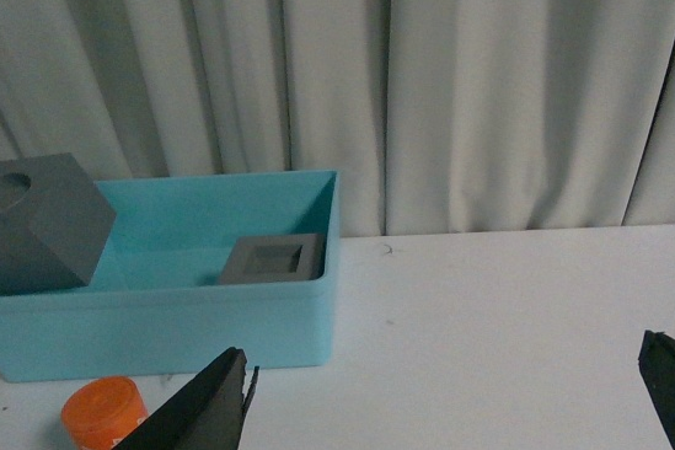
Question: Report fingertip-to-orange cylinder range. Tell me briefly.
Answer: Something like 299mm.

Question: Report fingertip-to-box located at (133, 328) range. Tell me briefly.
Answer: Something like 384mm.

